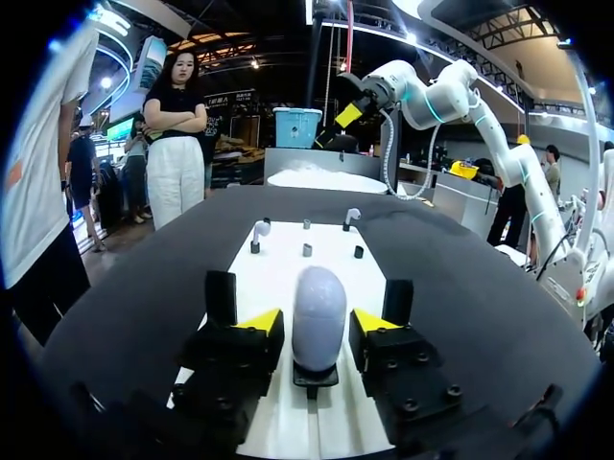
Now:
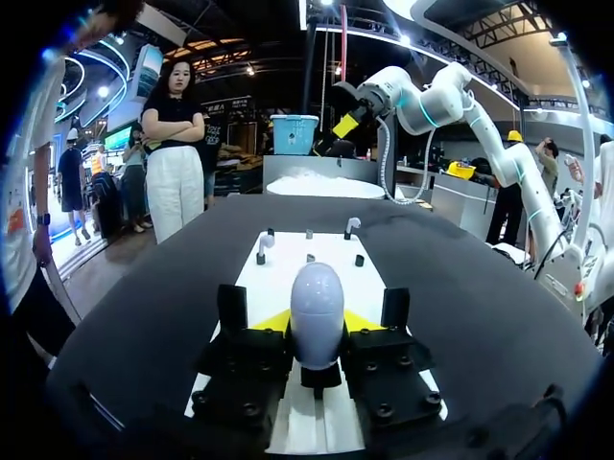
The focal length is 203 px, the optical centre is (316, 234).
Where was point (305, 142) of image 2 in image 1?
[308, 136]
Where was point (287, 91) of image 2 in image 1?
[291, 86]
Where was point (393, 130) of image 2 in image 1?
[397, 126]
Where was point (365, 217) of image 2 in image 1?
[366, 210]
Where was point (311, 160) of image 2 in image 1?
[313, 154]
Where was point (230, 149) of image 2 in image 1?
[232, 142]
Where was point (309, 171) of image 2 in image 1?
[311, 164]
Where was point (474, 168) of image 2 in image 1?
[477, 168]
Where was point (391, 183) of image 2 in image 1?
[394, 178]
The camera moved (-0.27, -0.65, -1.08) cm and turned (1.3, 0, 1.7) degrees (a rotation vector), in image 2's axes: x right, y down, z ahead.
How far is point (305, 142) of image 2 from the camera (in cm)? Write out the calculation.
Match in image 1: (308, 136)
Lens distortion: too large to triangulate
Depth ~ 140.7 cm
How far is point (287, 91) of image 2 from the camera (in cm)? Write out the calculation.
Match in image 1: (291, 86)
Lens distortion: too large to triangulate
Depth ~ 469.4 cm
